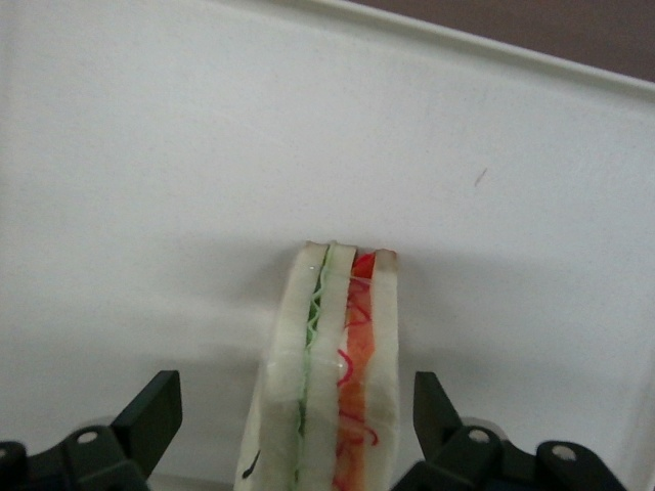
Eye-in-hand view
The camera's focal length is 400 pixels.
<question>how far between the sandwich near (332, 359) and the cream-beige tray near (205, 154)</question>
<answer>I get 115 mm.</answer>
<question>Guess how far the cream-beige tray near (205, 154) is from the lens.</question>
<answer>The camera is 183 mm from the cream-beige tray near (205, 154).</answer>
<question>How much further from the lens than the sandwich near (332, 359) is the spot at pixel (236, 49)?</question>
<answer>Approximately 54 mm.</answer>
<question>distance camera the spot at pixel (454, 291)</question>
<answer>About 201 mm.</answer>
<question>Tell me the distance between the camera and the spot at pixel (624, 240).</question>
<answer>Roughly 201 mm from the viewpoint.</answer>
